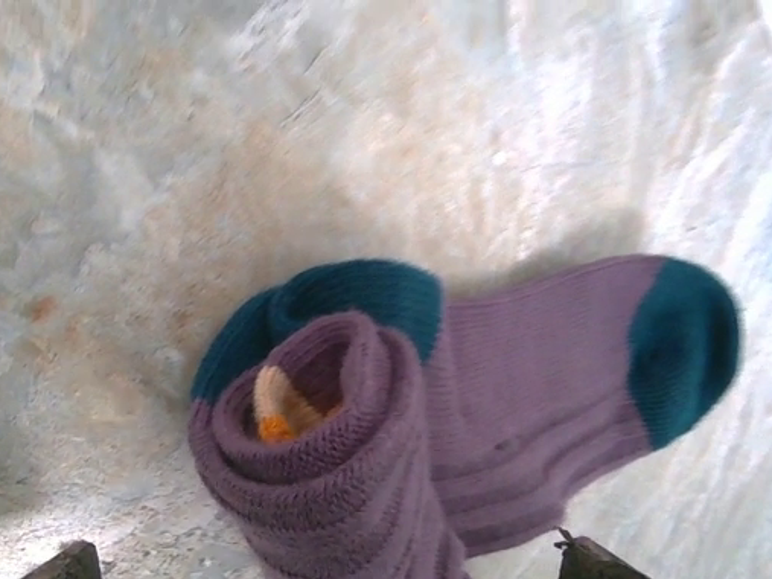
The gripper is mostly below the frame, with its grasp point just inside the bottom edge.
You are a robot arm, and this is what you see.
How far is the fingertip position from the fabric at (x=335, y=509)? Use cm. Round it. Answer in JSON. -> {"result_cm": 1}
